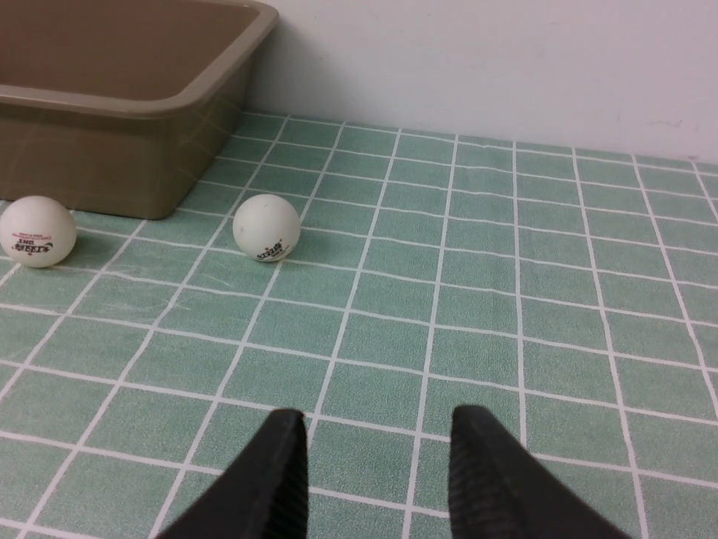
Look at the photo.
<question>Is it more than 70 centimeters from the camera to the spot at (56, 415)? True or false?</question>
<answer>False.</answer>
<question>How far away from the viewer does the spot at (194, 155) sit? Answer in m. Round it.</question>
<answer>0.45 meters.</answer>
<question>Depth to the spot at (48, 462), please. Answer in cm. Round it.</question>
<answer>29 centimeters.</answer>
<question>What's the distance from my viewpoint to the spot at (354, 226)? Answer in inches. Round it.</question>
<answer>18 inches.</answer>
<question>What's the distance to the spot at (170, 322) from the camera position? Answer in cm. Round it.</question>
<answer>36 centimeters.</answer>
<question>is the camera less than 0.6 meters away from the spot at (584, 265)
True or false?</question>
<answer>True.</answer>
